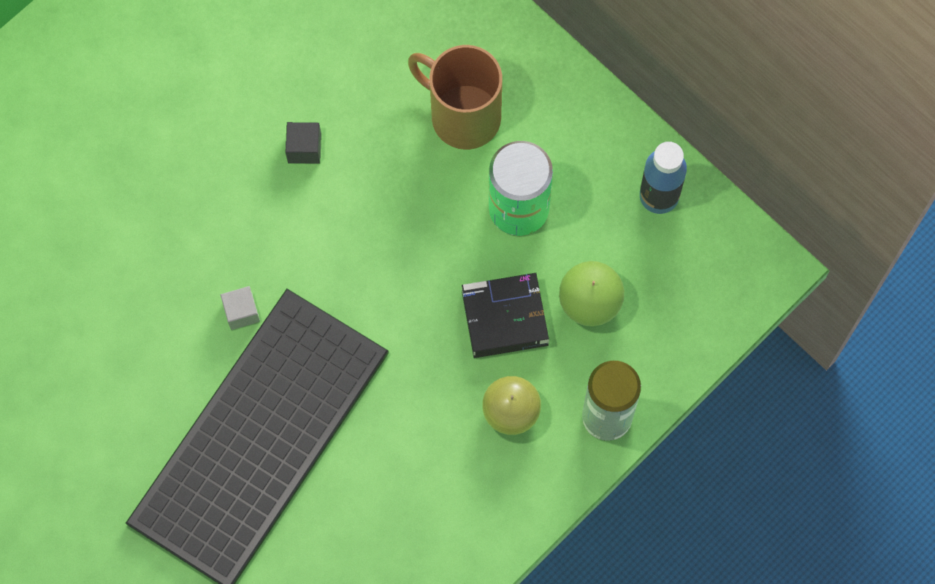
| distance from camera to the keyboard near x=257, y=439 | 2.21 m |
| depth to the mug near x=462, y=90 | 2.34 m |
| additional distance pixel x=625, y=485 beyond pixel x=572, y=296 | 0.91 m |
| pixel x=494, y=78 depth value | 2.27 m |
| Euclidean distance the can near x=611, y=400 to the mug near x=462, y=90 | 0.43 m |
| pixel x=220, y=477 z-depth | 2.19 m |
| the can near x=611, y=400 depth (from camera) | 2.10 m |
